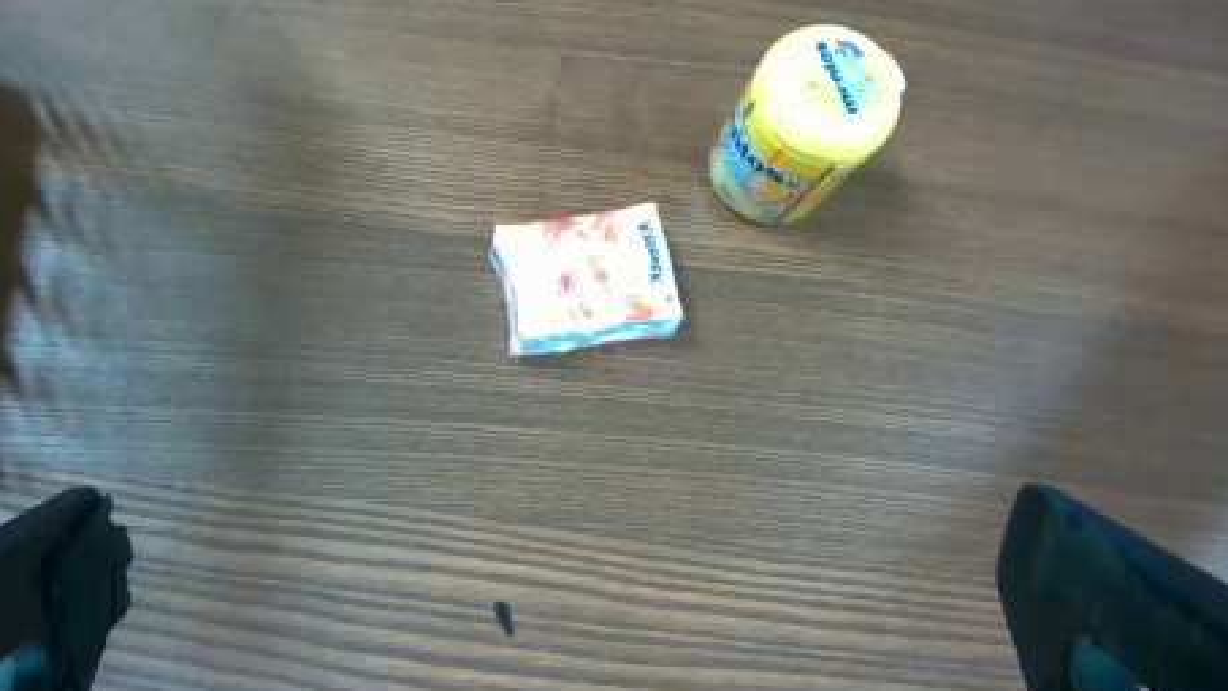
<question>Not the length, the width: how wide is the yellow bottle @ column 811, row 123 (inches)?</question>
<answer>2 inches</answer>
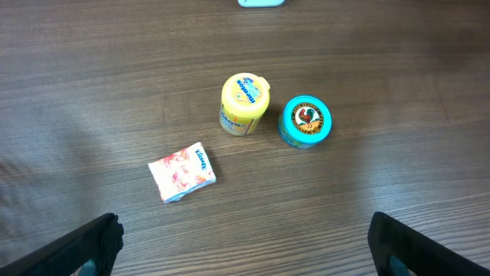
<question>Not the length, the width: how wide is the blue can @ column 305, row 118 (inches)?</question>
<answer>3 inches</answer>
